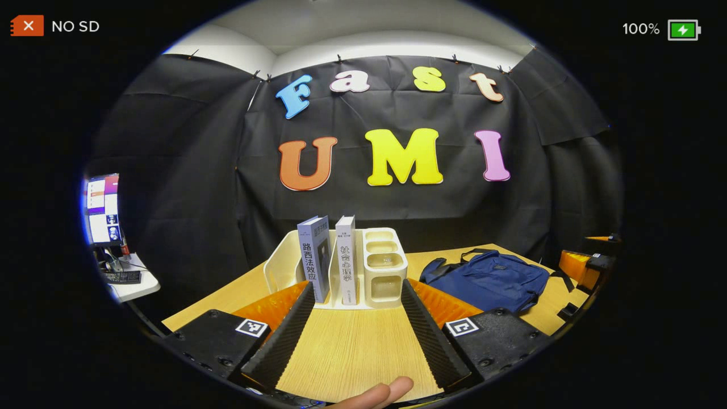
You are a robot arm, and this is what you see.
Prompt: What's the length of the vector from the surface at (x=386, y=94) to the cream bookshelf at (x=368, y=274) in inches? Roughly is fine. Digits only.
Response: 36

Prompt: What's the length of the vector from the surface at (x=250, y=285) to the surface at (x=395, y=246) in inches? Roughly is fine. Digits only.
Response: 18

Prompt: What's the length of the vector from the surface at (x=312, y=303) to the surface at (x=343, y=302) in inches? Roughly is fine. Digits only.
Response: 12

